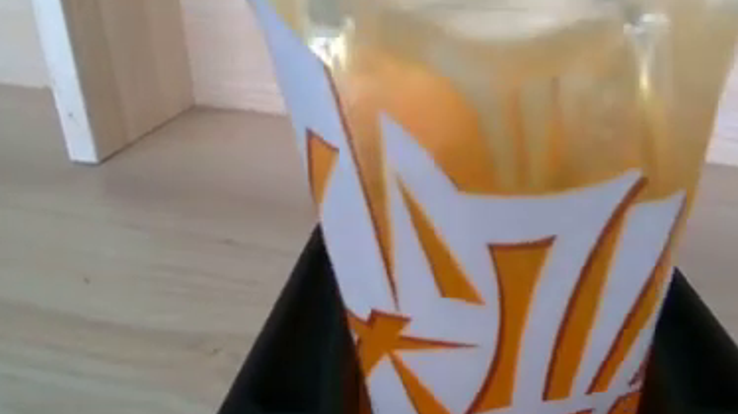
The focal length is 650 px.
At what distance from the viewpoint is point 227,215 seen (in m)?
0.306

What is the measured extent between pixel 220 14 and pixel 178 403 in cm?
26.0

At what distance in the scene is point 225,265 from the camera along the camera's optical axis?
0.269 metres

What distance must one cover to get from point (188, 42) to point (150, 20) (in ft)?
0.104

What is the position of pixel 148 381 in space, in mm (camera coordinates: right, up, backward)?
(-70, -56, -211)

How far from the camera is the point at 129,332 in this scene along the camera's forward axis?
23.4cm

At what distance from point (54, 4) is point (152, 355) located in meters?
0.196

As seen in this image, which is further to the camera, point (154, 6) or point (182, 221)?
point (154, 6)

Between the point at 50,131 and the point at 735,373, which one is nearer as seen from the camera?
the point at 735,373

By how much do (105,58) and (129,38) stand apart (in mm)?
22

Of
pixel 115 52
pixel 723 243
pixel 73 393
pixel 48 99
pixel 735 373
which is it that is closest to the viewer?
pixel 735 373

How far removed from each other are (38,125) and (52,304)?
0.205 m

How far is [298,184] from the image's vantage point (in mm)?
332

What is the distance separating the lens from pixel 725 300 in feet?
0.787

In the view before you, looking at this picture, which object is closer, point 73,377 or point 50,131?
point 73,377

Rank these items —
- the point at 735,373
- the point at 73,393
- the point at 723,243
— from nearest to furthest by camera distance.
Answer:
1. the point at 735,373
2. the point at 73,393
3. the point at 723,243

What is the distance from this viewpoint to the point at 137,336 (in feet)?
0.760

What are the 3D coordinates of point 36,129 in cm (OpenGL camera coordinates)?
(-19.8, 4.6, -41.0)

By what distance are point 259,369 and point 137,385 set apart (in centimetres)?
14.2

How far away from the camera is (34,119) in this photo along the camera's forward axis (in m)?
0.424

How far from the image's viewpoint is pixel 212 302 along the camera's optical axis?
24.8cm

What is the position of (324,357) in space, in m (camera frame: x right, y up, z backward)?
(-0.006, -0.021, -0.088)

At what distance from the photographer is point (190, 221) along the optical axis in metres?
0.301
